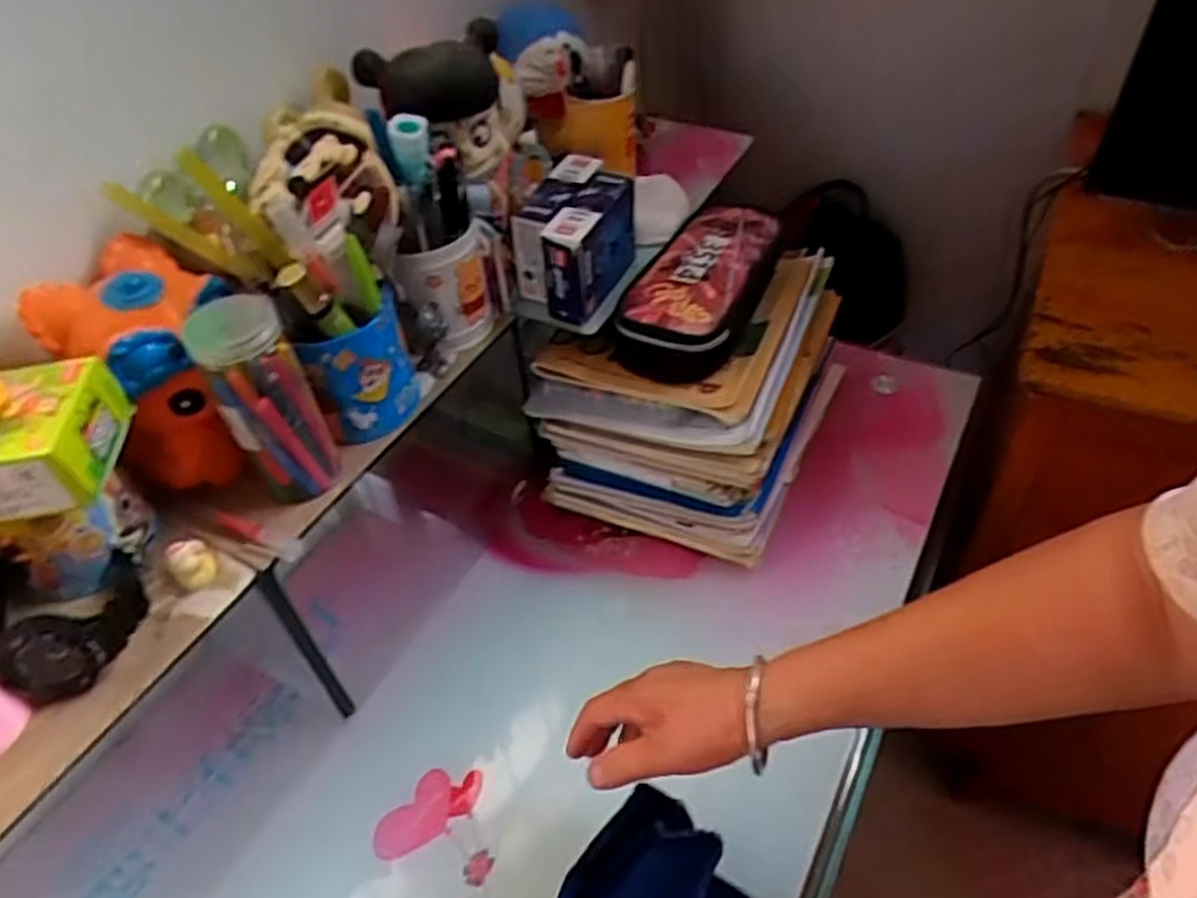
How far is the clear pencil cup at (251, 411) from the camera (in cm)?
50.1
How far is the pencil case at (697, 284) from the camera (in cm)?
70.3
